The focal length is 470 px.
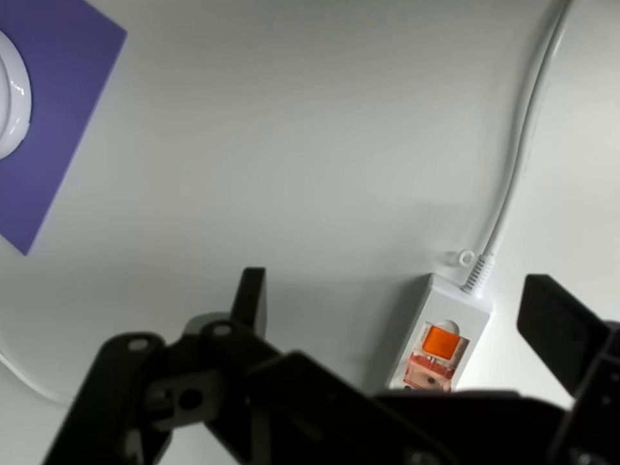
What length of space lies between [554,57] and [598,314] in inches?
7.30

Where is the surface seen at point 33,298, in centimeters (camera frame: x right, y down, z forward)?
(-30.1, 7.1, 51.3)

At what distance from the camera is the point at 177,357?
0.112 m

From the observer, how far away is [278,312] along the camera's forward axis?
426 mm

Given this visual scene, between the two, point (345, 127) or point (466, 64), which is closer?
point (466, 64)

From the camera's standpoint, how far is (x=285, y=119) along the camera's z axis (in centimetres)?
39.1

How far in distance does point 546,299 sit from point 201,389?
10.4 cm

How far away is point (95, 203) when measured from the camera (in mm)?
464

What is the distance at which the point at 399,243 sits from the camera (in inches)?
15.02

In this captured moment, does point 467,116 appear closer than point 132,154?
Yes

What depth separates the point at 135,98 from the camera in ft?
1.408

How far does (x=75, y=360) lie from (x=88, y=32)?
335 mm

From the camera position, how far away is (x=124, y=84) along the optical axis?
42.9 centimetres

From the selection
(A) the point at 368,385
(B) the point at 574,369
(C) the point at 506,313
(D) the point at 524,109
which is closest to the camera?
(B) the point at 574,369

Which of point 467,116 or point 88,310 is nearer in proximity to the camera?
point 467,116

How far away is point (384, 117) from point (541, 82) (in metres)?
0.110

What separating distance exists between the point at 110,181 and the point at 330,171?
21.9cm

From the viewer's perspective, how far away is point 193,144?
420mm

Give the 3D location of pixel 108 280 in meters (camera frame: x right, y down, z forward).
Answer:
(-0.204, 0.049, 0.477)

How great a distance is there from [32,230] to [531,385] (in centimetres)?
49.5

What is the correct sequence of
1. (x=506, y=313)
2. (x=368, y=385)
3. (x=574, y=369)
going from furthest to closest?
(x=368, y=385) > (x=506, y=313) > (x=574, y=369)

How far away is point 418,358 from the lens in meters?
0.360

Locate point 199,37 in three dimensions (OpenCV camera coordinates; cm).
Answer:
(-9.3, -16.4, 40.0)
